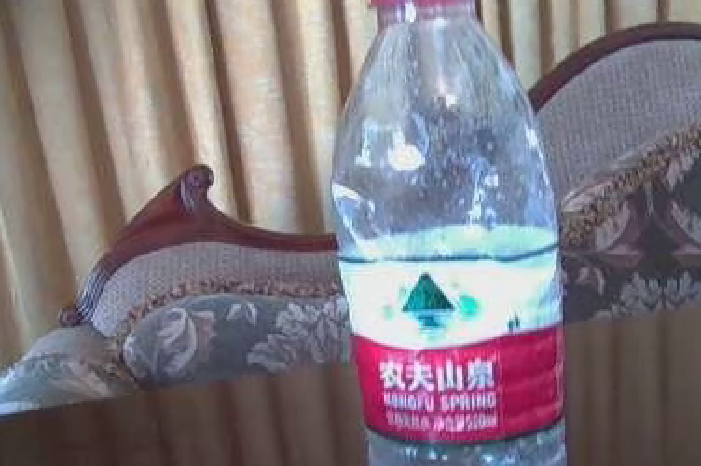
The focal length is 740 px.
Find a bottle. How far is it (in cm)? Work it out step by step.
Position in the image: (442, 185)
Endpoints: (339, 253), (556, 233)
Size in the image = √((556 - 339)² + (253 - 233)²) = 218 px
True size ≈ 6.5 cm
Depth = focal length · true size / size in the image = 740 · 6.5 / 218 = 22.1 cm
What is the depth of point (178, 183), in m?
1.59
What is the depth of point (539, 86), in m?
1.67
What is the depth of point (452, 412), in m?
0.22
